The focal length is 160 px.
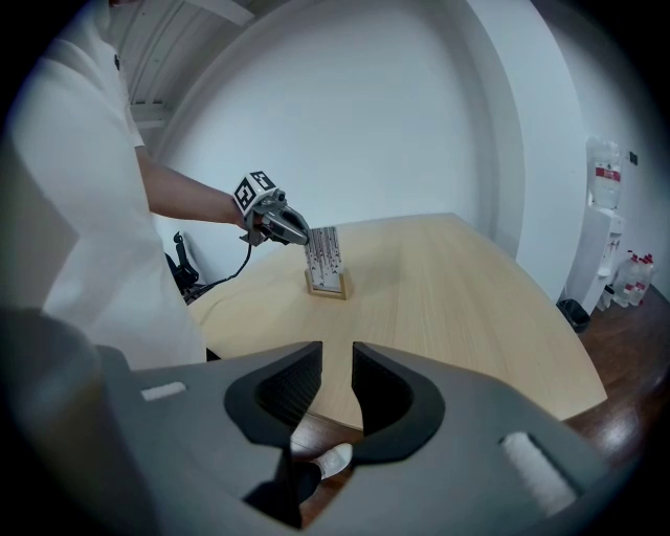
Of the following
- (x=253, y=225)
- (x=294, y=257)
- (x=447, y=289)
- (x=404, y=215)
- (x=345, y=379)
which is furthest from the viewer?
(x=404, y=215)

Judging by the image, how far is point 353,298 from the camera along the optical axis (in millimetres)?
327

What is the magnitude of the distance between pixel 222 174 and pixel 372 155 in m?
1.364

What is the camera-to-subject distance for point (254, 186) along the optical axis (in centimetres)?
27.0

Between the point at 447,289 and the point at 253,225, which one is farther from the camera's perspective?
the point at 253,225

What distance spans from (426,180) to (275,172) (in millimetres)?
1007

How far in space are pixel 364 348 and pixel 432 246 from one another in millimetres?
496

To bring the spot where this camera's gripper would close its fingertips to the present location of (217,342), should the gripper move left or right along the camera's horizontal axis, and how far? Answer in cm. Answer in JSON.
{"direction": "left", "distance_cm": 24.8}

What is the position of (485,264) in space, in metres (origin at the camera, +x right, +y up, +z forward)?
(0.383, 0.004, 0.322)

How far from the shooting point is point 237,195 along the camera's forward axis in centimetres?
28.8

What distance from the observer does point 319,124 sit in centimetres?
77.5

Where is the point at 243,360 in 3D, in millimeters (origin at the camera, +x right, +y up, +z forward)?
(-49, -50, 69)

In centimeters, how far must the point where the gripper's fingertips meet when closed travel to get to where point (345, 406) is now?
12.2

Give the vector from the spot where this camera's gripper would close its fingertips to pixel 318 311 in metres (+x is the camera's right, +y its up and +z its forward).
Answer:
(-0.031, -0.040, 0.207)

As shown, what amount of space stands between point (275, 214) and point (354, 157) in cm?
77.2

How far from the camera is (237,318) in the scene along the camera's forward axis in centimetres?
33.6

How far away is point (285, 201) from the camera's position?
1.154 ft

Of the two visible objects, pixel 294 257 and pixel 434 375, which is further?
pixel 294 257

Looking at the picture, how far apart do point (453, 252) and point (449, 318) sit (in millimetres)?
278

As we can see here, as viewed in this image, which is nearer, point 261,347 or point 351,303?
point 261,347

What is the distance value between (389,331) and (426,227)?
595 mm

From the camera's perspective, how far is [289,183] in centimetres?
103.1

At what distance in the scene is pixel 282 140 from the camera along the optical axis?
2.913 ft

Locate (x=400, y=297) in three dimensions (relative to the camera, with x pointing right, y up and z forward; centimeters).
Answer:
(12.6, -6.4, 30.0)

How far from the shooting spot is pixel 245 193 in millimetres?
279

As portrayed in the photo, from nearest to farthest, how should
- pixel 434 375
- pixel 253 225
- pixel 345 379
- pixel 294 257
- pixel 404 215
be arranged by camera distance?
pixel 434 375, pixel 345 379, pixel 253 225, pixel 294 257, pixel 404 215

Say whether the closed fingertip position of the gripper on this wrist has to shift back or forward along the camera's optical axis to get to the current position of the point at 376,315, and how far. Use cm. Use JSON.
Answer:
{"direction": "forward", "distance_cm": 16.7}
